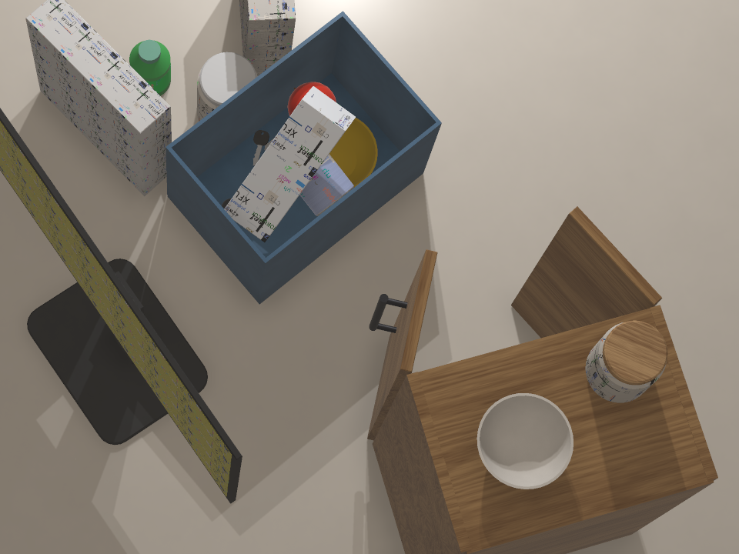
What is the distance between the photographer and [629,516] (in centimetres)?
248.9

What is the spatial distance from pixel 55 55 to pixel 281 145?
0.312 metres

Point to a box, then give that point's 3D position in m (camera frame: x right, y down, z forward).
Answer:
[289,163], at (-0.105, -0.148, 2.696)

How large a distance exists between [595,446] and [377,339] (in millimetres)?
551

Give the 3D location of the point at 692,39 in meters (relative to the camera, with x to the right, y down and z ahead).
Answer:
(0.468, -0.344, 2.998)

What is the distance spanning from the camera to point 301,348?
283.3cm

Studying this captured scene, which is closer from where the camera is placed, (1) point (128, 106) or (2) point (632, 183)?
(1) point (128, 106)

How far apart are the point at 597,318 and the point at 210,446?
1.714 ft

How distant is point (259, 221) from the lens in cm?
273.0

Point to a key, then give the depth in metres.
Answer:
(260, 143), 2.802 metres

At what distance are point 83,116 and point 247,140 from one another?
0.790 ft

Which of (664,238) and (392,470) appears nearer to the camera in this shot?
(392,470)

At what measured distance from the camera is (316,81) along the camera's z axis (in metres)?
2.913

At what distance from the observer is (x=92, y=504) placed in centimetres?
275.6

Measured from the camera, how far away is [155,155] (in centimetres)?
274.3

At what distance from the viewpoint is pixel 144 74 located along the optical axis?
2825mm

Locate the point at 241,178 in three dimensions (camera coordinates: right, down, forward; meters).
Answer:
(-0.179, -0.138, 2.884)

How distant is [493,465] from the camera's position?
233.5 centimetres

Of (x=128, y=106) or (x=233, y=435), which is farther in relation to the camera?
(x=233, y=435)
